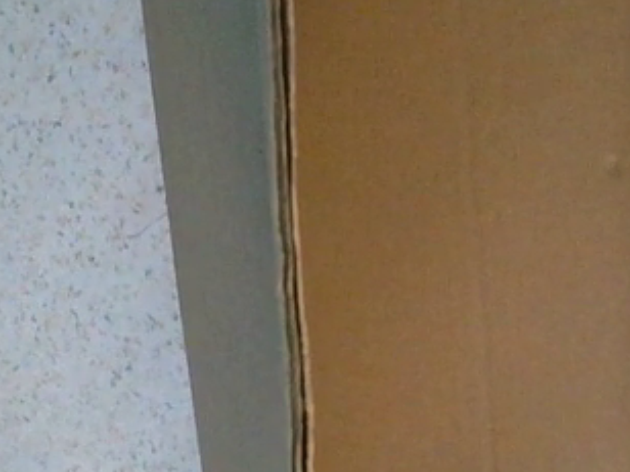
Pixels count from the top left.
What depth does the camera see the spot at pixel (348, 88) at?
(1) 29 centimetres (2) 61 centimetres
(1)

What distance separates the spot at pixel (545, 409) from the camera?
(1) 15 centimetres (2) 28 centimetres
(2)

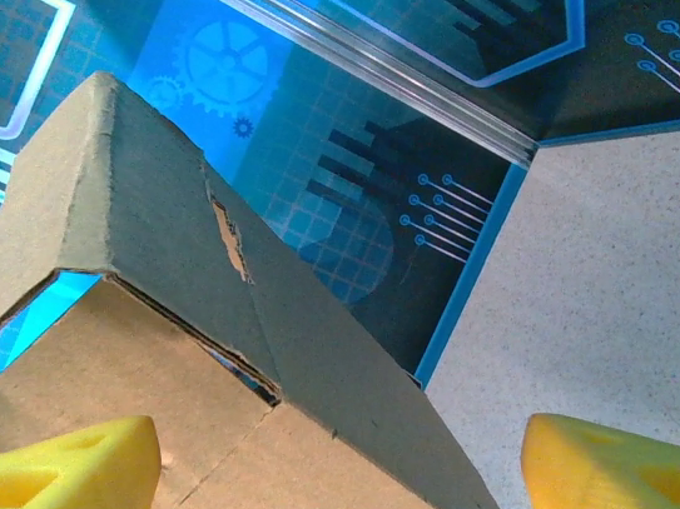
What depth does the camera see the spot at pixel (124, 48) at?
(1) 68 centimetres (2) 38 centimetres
(1)

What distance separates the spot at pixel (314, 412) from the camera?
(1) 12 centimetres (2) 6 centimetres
(1)

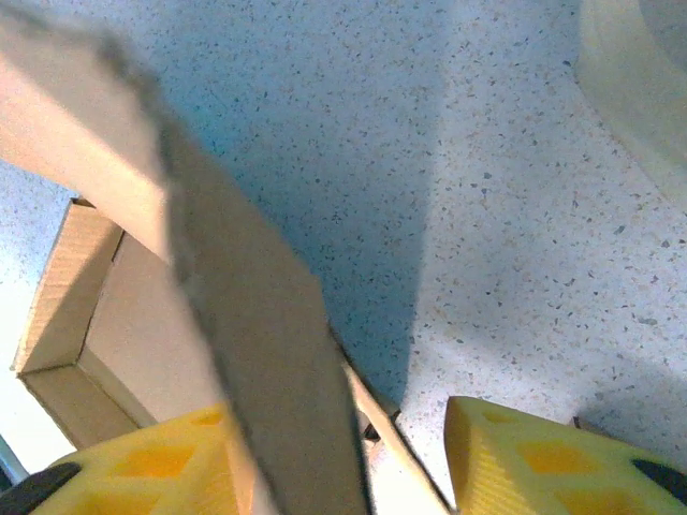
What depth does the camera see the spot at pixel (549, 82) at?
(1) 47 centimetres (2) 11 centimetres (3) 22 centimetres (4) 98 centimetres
(3)

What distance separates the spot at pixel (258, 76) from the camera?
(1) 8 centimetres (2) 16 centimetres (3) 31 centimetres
(3)

